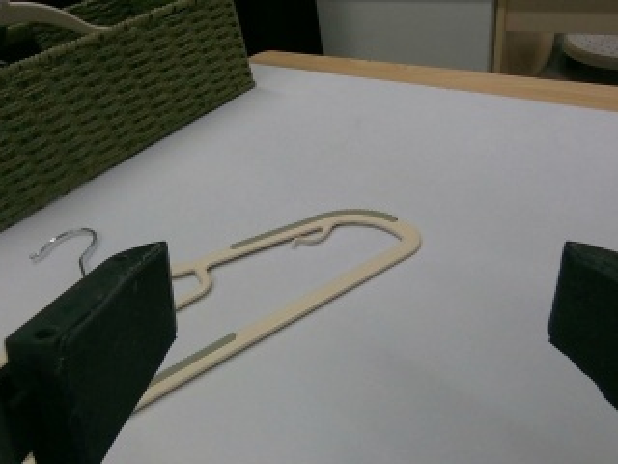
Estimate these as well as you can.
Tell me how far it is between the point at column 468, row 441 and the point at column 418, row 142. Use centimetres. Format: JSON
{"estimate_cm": 25}
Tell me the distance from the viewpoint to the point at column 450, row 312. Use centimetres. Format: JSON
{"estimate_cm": 23}
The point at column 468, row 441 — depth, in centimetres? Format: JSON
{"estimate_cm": 18}
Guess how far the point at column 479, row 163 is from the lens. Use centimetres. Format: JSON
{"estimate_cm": 32}
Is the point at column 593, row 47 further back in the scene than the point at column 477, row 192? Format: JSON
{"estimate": true}
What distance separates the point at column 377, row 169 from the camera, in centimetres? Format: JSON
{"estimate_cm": 35}
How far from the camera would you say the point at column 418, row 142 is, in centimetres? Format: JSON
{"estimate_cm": 36}
